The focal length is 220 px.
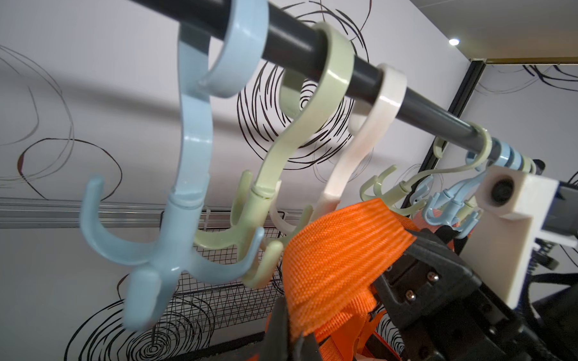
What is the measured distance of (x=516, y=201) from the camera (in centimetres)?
13.9

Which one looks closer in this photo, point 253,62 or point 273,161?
point 253,62

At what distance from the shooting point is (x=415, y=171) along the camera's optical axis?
2.481 feet

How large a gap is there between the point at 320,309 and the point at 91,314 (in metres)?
0.619

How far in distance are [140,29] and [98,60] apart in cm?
7.2

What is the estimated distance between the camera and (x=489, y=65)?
0.650 m

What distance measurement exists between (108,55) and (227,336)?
71.1 centimetres

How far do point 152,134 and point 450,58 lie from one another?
776mm

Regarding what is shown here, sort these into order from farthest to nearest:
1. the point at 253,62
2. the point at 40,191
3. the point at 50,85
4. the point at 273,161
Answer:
the point at 40,191 → the point at 50,85 → the point at 273,161 → the point at 253,62

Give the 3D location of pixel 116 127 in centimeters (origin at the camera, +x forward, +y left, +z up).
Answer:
(34.7, 27.6, 8.0)

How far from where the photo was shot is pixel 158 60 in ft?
1.093

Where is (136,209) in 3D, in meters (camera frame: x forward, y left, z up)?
(0.388, 0.275, -0.049)

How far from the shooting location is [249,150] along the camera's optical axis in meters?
0.459

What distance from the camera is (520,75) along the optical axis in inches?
23.18

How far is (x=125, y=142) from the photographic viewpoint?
14.19 inches

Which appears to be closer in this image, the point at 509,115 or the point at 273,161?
the point at 273,161

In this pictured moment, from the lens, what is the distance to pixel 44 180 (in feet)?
1.107
